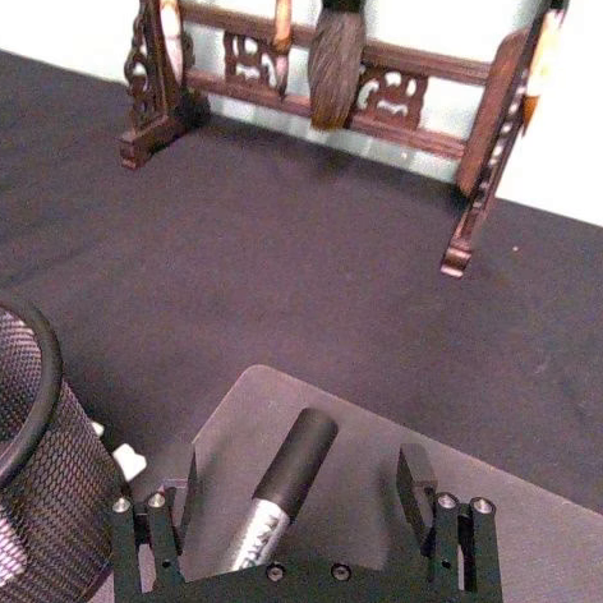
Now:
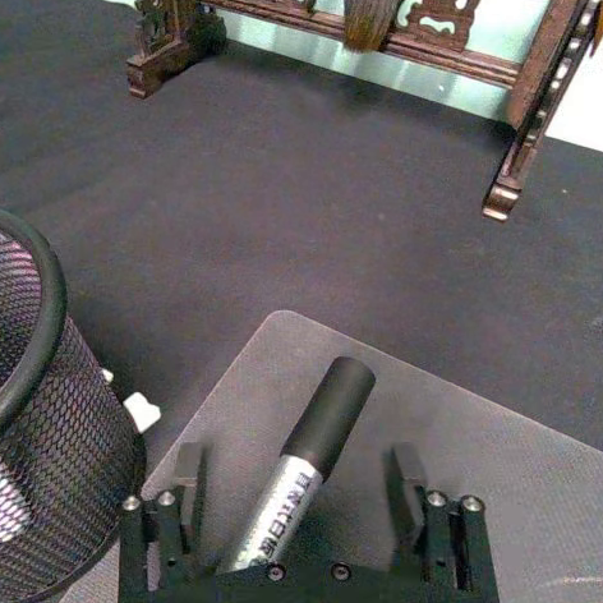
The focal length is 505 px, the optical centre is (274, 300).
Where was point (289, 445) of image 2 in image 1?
[260, 489]
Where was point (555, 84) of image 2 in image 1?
[492, 161]
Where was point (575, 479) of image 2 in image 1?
[520, 515]
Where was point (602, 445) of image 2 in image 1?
[544, 482]
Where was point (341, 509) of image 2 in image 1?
[308, 547]
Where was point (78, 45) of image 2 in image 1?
[75, 120]
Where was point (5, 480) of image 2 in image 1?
[8, 525]
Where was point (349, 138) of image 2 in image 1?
[320, 203]
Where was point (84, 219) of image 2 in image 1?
[79, 283]
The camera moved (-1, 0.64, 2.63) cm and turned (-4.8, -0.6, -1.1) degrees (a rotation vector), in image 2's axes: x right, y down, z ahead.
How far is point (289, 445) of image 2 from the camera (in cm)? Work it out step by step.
Same point in image 1: (260, 489)
Lens distortion: small
Without the rotation = (260, 489) rotated by (4.8, 0.6, 1.1) degrees = (262, 442)
Parallax in x = 262 - 289 = -27 px
Pixels from centre = 262 - 274 = -12 px
Depth = (focal length × move right - pixels from centre × move ahead) / parallax = (505 × (-1) - (-12) × 2.63) / (-27) = (-505 - (-31.56)) / (-27) = -473.44 / (-27) = 17.5 cm
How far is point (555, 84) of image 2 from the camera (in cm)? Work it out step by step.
Same point in image 1: (492, 161)
Lens distortion: small
Without the rotation = (492, 161) rotated by (4.8, 0.6, 1.1) degrees = (507, 118)
Parallax in x = 507 - 555 = -48 px
Pixels from centre = 507 - 274 = 233 px
Depth = (focal length × move right - pixels from centre × move ahead) / parallax = (505 × (-1) - 233 × 2.63) / (-48) = (-505 - 612.79) / (-48) = -1117.79 / (-48) = 23.3 cm
